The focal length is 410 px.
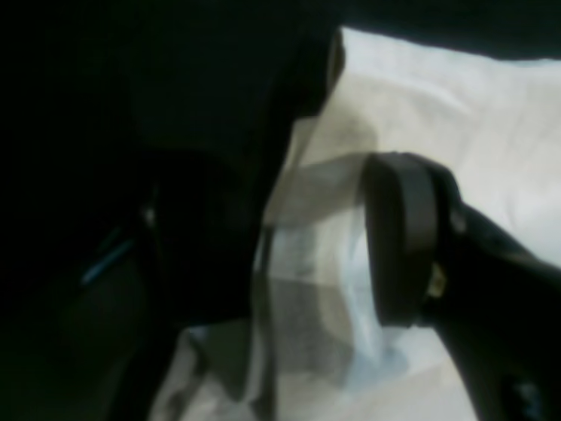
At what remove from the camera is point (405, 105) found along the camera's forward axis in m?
0.106

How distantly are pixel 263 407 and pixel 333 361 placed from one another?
22mm

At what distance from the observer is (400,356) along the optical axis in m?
0.115

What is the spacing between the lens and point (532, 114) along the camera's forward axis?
116mm

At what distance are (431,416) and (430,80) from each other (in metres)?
0.096

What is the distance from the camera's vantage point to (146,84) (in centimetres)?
10.7

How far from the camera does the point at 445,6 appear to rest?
120 millimetres

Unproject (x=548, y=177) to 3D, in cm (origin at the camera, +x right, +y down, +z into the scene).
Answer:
(8.5, -1.1, 12.6)

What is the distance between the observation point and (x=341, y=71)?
0.110m

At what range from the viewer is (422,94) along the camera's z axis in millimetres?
106

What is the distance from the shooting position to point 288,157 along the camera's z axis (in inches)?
4.26

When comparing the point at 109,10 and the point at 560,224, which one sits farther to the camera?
the point at 560,224

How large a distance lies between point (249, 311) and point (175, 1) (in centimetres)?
8.2

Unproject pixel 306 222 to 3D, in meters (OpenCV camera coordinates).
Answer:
(0.007, 0.003, 0.105)

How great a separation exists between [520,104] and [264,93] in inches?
2.89

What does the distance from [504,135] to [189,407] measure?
0.380 ft

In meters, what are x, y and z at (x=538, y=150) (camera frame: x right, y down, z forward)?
(0.079, -0.019, 0.122)

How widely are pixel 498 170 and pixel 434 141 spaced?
0.026 meters

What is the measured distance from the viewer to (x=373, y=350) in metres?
0.113
